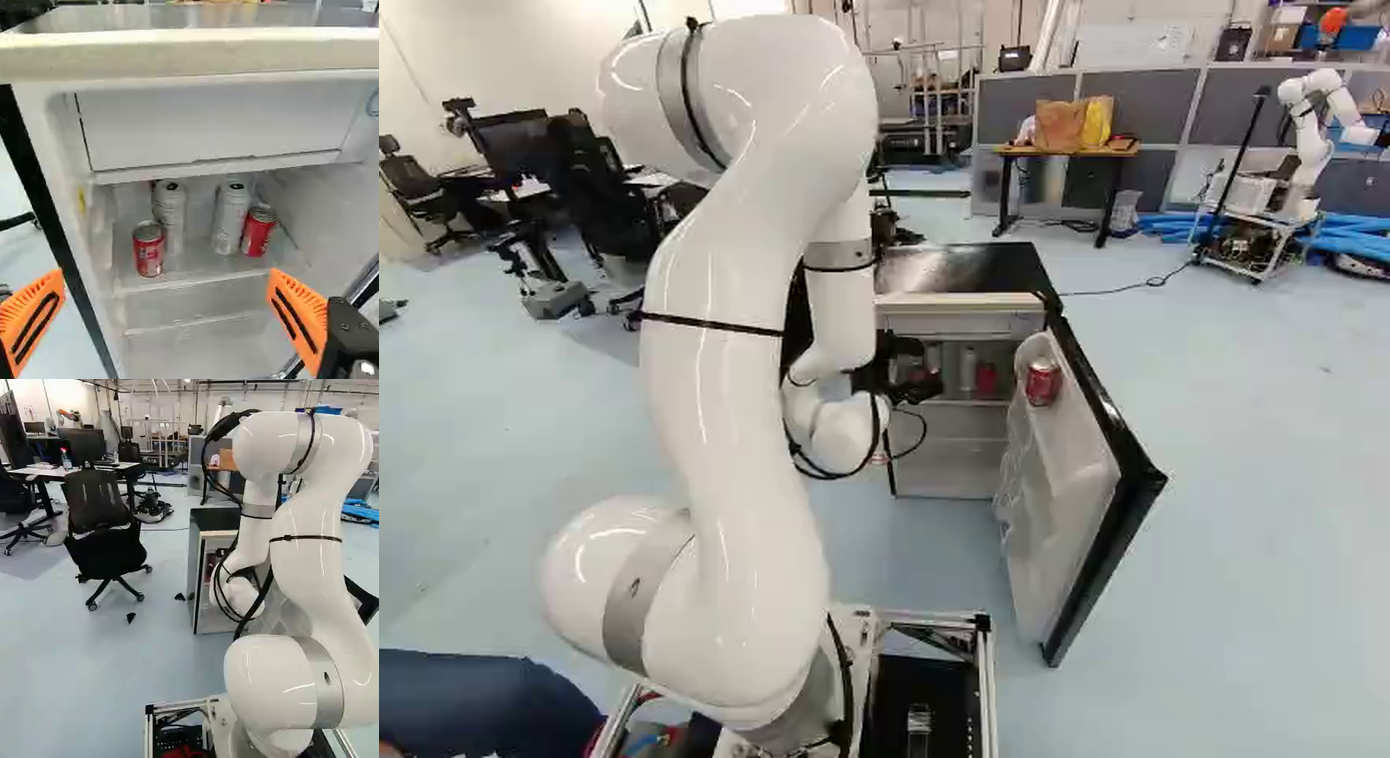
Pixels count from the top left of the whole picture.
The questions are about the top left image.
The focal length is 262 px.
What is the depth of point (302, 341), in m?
0.14
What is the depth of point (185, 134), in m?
0.30
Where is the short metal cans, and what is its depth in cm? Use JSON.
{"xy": [147, 249], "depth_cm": 46.1}
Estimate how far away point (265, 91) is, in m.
0.28
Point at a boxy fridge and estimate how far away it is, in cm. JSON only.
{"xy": [244, 50], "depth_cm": 17.8}
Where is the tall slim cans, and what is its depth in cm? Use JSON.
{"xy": [231, 219], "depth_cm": 48.8}
